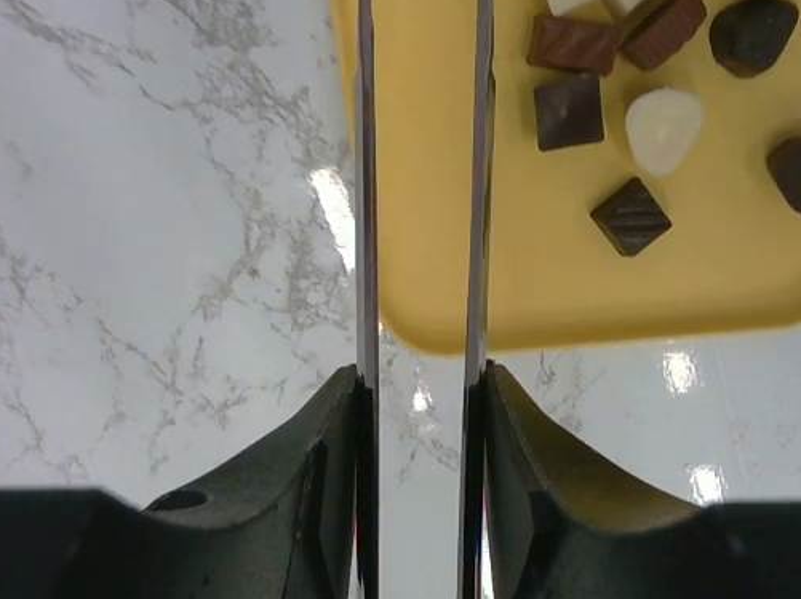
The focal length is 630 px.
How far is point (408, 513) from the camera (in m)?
0.348
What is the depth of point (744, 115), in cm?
27.0
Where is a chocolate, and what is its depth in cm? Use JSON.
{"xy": [630, 218], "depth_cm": 27.4}
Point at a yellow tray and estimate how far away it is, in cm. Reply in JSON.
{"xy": [741, 264], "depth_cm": 29.2}
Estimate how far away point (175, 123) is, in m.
0.282
